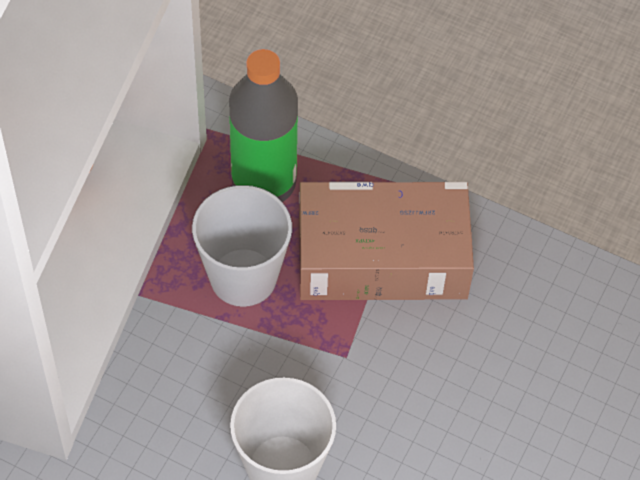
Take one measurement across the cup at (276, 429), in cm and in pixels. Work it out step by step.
Actual size: about 8.9 cm
Edges: (231, 429), (335, 429)
Size in the image = 335 - 231 = 104 px
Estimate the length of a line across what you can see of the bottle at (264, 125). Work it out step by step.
Actual size: about 6.2 cm
Edges: (230, 125), (297, 125)
Size in the image = 297 - 230 = 67 px
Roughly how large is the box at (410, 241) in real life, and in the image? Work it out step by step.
Actual size: about 16.0 cm
Edges: (299, 241), (471, 241)
Size in the image = 471 - 299 = 172 px
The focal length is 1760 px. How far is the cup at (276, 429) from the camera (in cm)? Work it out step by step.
Distance from the camera = focal length * actual size / size in the image = 1760 * 8.9 / 104 = 150.6 cm
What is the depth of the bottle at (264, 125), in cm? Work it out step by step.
Distance from the camera = focal length * actual size / size in the image = 1760 * 6.2 / 67 = 162.9 cm
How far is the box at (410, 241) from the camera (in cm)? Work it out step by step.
Distance from the camera = focal length * actual size / size in the image = 1760 * 16.0 / 172 = 163.7 cm
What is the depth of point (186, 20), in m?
1.581
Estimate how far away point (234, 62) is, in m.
2.814
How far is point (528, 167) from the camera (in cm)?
272.5
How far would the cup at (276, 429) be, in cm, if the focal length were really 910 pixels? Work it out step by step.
Distance from the camera = focal length * actual size / size in the image = 910 * 8.9 / 104 = 77.9 cm
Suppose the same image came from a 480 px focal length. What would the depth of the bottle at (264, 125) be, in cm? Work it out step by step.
Distance from the camera = focal length * actual size / size in the image = 480 * 6.2 / 67 = 44.4 cm
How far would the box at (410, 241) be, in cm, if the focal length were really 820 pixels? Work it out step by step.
Distance from the camera = focal length * actual size / size in the image = 820 * 16.0 / 172 = 76.3 cm
